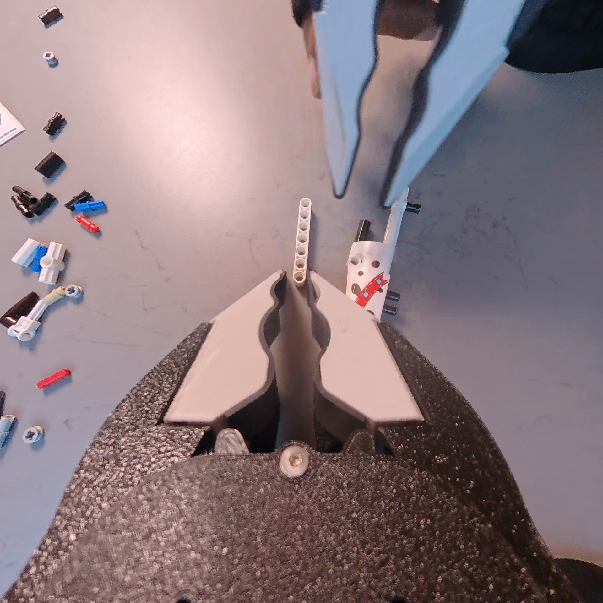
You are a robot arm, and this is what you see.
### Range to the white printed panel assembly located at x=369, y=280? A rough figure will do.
6 in

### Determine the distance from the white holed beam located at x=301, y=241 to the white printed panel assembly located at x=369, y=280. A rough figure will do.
2 in

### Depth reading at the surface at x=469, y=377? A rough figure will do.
6 in

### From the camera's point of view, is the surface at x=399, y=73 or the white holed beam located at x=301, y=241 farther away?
The surface at x=399, y=73

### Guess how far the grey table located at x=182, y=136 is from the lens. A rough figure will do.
7 in

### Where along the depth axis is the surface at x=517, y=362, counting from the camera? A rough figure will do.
6 in

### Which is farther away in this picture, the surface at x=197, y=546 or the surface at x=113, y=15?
The surface at x=113, y=15

